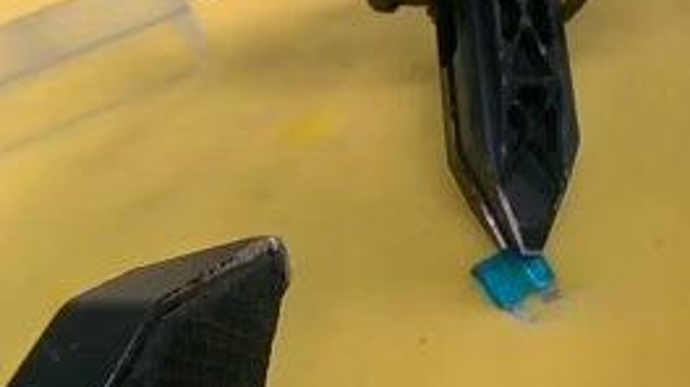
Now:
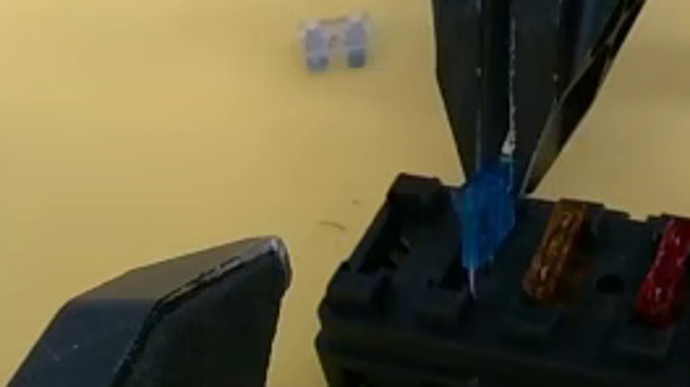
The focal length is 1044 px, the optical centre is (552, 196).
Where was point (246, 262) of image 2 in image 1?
on the gripper
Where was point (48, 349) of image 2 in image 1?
on the gripper
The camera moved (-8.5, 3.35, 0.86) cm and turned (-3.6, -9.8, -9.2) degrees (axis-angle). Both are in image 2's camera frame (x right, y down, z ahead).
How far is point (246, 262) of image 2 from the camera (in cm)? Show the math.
Match in image 1: it moves with the camera, so can't triangulate
Depth: about 9.3 cm
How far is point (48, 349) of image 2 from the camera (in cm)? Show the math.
Match in image 1: it moves with the camera, so can't triangulate
Depth: about 7.1 cm
